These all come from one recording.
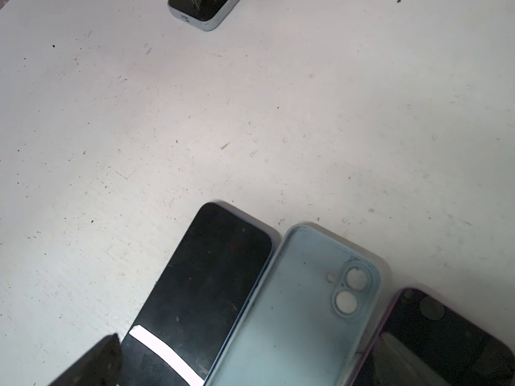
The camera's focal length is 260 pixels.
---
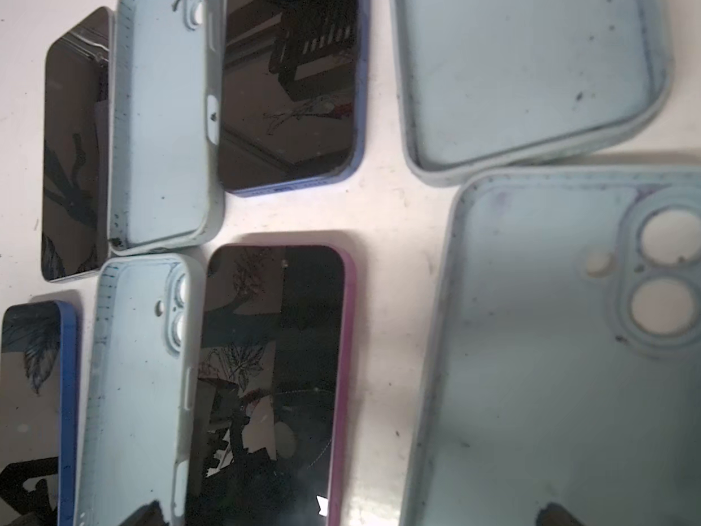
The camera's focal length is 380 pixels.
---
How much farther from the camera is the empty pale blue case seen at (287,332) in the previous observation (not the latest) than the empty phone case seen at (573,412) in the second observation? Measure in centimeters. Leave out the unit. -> 7.7
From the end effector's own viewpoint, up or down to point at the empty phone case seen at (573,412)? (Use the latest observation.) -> up
